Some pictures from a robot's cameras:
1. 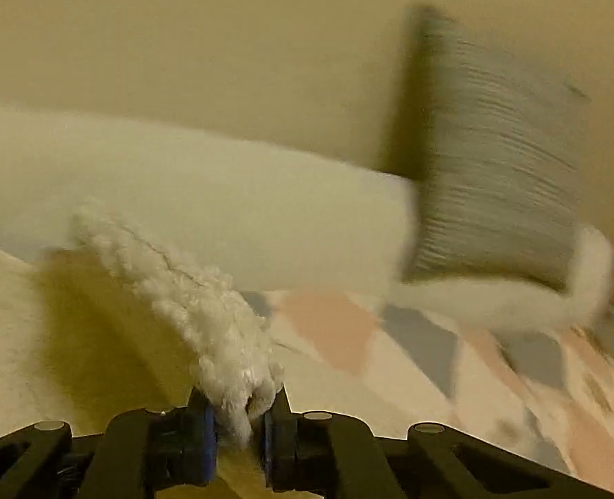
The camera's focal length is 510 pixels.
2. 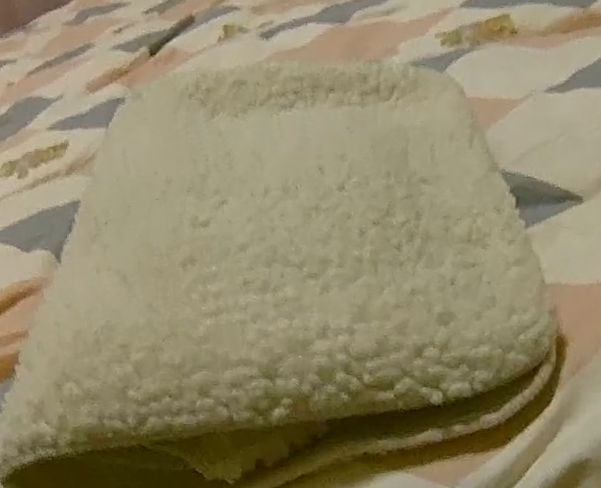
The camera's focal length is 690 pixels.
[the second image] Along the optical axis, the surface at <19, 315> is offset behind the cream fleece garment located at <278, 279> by 148 millimeters.
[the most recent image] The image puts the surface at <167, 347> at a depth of 269 millimeters.
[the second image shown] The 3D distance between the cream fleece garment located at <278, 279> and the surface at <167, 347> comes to 54 millimeters.
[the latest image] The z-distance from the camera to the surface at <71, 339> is 283 millimeters.
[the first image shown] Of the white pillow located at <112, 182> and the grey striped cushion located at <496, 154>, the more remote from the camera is the grey striped cushion.
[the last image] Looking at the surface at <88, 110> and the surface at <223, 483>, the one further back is the surface at <88, 110>.
